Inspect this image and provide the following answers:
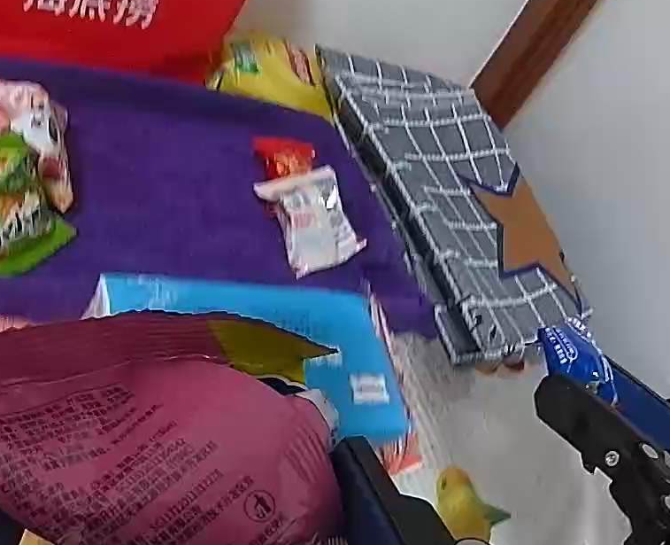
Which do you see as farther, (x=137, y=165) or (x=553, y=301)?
(x=553, y=301)

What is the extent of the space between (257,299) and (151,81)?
22.3 cm

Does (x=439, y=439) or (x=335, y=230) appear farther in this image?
(x=335, y=230)

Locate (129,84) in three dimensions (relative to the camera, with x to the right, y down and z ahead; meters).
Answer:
(-0.148, -0.145, 0.375)

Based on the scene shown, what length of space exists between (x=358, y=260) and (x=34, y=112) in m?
0.249

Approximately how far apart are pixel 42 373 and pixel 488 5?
2.404 feet

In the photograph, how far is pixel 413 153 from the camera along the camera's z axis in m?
0.548

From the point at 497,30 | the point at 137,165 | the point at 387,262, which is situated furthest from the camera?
the point at 497,30

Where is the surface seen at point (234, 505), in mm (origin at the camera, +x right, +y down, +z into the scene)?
(-16, 40, 87)

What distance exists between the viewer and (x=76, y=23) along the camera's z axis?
0.327m

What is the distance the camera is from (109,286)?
0.226 m

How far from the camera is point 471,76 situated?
2.470 feet

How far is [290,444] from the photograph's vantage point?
101 mm

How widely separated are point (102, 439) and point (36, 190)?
0.226m

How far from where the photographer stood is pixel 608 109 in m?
0.643

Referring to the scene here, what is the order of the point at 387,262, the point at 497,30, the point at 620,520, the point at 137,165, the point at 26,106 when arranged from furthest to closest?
the point at 497,30
the point at 620,520
the point at 387,262
the point at 137,165
the point at 26,106

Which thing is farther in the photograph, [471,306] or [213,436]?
[471,306]

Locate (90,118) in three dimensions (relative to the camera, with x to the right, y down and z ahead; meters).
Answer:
(-0.176, -0.118, 0.365)

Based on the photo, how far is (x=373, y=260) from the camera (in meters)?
0.405

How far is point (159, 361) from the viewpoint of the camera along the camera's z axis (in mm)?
98

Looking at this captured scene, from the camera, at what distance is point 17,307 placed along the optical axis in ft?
0.738

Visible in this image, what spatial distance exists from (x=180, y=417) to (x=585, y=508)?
1.495 feet

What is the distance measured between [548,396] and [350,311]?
0.456 ft
